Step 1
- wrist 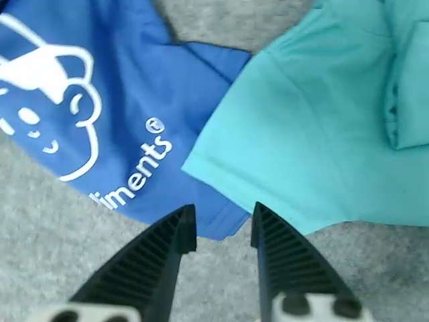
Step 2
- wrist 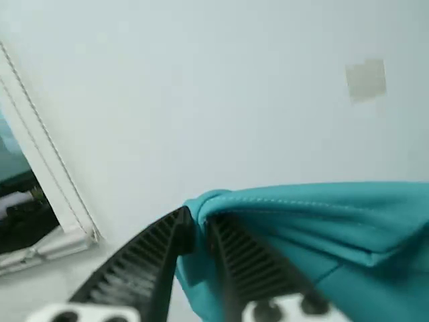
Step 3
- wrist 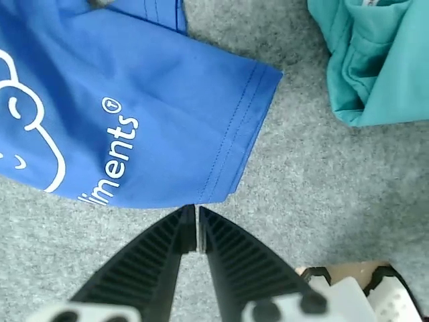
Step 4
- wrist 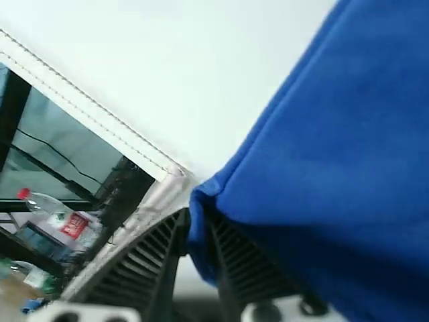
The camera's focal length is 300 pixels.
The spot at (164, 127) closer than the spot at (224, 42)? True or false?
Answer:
False
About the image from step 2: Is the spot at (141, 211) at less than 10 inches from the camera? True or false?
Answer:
False
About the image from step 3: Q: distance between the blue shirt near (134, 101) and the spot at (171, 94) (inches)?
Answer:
From the blue shirt near (134, 101) to the spot at (171, 94) it is 1.0 inches.
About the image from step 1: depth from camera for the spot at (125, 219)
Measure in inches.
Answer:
The camera sees the spot at (125, 219) at a depth of 9.7 inches.
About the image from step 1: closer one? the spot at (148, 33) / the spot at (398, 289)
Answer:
Of the two, the spot at (148, 33) and the spot at (398, 289), the one nearest the camera is the spot at (148, 33).
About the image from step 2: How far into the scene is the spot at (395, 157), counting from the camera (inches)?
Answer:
The depth of the spot at (395, 157) is 21.3 inches.
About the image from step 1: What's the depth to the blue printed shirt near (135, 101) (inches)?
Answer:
The blue printed shirt near (135, 101) lies at roughly 8.0 inches from the camera.
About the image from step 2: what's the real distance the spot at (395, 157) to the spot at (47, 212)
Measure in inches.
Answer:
The vector from the spot at (395, 157) to the spot at (47, 212) has a length of 28.0 inches.
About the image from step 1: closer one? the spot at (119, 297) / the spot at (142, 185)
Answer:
Looking at the spot at (119, 297) and the spot at (142, 185), the camera sits closer to the spot at (119, 297).
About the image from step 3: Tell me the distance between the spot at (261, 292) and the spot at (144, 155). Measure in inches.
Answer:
A string stretched from the spot at (261, 292) to the spot at (144, 155) would measure 5.8 inches.
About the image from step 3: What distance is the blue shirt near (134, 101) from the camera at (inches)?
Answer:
Measured from the camera, the blue shirt near (134, 101) is 7.7 inches away.
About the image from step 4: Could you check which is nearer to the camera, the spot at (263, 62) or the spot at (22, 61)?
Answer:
Between the spot at (263, 62) and the spot at (22, 61), the one more in the foreground is the spot at (263, 62).
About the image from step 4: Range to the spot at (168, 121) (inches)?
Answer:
The spot at (168, 121) has a depth from the camera of 18.9 inches.
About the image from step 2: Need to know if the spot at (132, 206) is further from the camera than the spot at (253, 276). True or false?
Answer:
True
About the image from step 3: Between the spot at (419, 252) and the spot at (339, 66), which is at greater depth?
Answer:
Comparing how far the spot at (419, 252) and the spot at (339, 66) are from the camera, the farther is the spot at (419, 252).
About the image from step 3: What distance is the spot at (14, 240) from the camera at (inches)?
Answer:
The depth at the spot at (14, 240) is 9.8 inches.
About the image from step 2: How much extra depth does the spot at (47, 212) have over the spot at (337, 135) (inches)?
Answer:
Along the depth axis, the spot at (47, 212) lies beyond the spot at (337, 135) by 5.2 inches.
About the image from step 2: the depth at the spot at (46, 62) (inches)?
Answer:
Relative to the camera, the spot at (46, 62) sits at a depth of 19.4 inches.
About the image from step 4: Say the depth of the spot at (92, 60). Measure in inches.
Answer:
Relative to the camera, the spot at (92, 60) sits at a depth of 18.0 inches.
